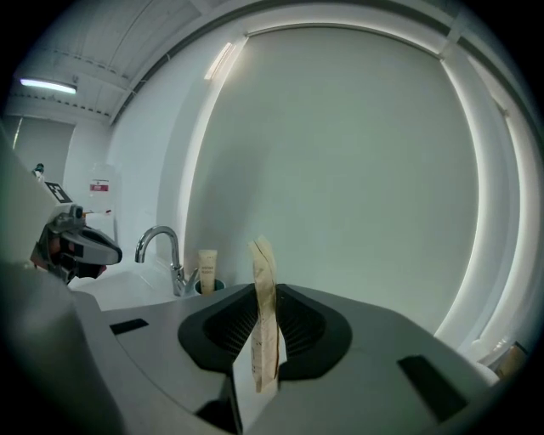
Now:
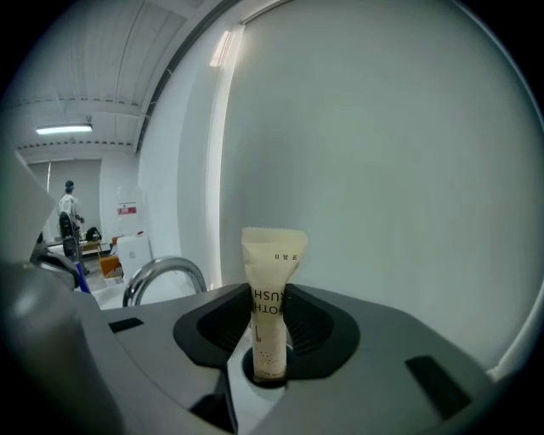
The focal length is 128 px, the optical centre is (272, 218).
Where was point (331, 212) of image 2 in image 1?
[262, 215]
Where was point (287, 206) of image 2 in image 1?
[237, 209]
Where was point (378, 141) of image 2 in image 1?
[296, 176]
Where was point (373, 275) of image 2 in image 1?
[285, 256]
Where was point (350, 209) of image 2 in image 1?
[272, 214]
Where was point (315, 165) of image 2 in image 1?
[257, 185]
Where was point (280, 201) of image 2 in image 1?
[233, 205]
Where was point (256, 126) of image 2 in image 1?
[226, 148]
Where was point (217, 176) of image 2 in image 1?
[191, 178]
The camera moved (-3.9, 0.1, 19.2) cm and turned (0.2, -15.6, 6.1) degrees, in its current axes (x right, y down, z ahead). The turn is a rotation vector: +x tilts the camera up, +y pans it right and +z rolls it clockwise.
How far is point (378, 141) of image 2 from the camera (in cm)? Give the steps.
In image 1: (296, 176)
Lens distortion: too large to triangulate
Estimated depth ≈ 18.9 cm
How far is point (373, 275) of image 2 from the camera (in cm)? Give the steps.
In image 1: (285, 256)
Lens distortion: too large to triangulate
Estimated depth ≈ 21.7 cm
